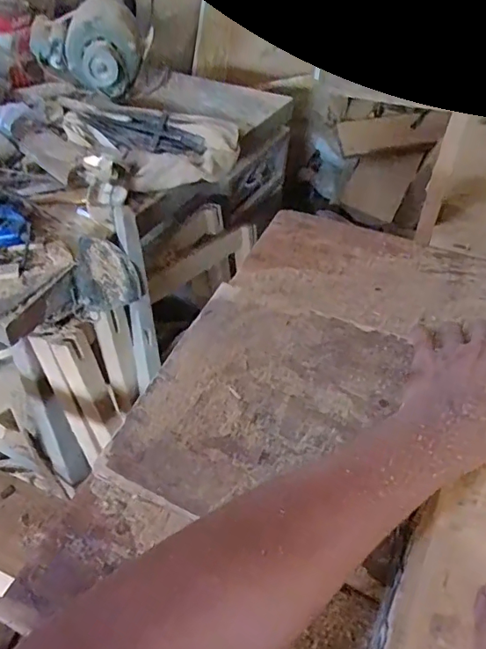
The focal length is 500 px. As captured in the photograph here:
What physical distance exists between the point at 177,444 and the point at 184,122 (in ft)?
2.712

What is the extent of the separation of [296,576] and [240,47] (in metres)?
1.753

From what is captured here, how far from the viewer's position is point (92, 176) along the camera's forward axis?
0.834m

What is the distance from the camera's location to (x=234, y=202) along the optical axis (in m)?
1.156

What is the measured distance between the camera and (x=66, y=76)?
3.741 ft

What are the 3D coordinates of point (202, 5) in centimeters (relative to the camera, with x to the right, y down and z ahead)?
(-12.6, -98.2, 159.9)

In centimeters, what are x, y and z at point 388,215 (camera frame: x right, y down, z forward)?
(44.2, -33.0, 156.2)

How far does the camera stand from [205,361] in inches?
17.77

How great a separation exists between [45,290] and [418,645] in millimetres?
602

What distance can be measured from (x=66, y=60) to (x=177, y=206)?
0.473 m

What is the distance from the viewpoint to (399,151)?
1506 millimetres

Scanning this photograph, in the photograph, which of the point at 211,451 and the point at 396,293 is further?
the point at 396,293

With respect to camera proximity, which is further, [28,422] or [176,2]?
[176,2]

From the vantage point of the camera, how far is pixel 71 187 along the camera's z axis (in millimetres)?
880

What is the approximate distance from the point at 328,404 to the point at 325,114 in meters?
1.279

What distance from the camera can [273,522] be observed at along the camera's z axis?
261mm

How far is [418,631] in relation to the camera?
0.289 meters

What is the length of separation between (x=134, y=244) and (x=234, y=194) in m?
0.422

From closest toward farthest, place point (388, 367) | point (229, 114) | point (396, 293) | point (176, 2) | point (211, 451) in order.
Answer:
point (211, 451) < point (388, 367) < point (396, 293) < point (229, 114) < point (176, 2)

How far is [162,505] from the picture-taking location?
1.197ft

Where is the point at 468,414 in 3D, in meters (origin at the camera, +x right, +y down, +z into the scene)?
(0.147, 0.059, 0.332)

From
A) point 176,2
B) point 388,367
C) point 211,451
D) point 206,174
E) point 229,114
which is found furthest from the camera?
point 176,2

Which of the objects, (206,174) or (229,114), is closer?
(206,174)
